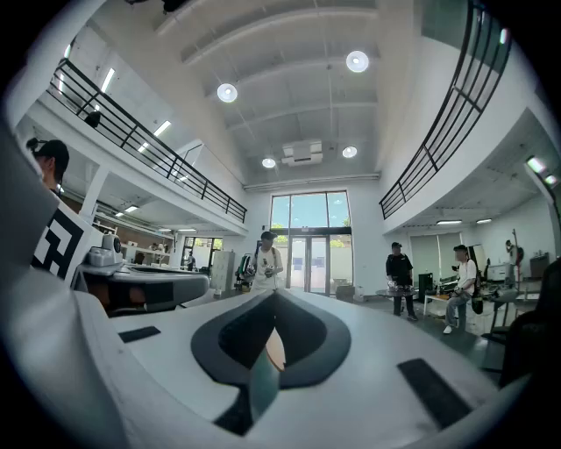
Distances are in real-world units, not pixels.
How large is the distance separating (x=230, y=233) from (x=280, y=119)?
498.3 centimetres

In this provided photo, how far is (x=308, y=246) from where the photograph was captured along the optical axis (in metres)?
5.032

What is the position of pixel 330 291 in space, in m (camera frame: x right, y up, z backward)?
(1.902, -2.483, -4.257)

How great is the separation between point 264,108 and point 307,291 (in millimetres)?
6561

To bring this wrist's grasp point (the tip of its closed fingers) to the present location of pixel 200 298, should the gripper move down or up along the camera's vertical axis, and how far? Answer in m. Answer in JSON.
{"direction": "down", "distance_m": 0.786}

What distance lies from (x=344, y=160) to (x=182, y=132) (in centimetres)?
650.2

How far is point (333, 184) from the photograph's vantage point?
5195 millimetres

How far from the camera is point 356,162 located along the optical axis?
4.879 meters

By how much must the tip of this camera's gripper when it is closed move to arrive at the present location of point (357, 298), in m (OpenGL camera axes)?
(2.568, -2.380, -3.404)

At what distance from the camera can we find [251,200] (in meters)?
6.151

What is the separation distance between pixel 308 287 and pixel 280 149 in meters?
5.515

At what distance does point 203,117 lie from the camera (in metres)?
3.404

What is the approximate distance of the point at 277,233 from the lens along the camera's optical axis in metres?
5.536

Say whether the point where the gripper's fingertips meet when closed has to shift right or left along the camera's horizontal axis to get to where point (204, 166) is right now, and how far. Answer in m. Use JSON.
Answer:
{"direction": "left", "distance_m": 2.389}

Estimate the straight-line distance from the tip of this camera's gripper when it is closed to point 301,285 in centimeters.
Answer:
521.1

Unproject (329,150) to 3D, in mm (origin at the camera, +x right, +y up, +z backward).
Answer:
(2072, 2879, -4688)

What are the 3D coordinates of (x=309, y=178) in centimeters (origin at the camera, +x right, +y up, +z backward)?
(132.2, 178.6, -511.0)

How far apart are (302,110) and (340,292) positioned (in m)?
5.842

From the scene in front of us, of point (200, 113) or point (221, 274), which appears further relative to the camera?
point (221, 274)

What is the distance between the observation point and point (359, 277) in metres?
3.867

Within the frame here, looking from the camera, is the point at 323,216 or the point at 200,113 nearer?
the point at 200,113

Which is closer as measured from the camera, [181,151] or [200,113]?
[200,113]

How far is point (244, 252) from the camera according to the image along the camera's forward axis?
543.2 centimetres

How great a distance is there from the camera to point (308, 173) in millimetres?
5476

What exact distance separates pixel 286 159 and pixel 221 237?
459.0 centimetres
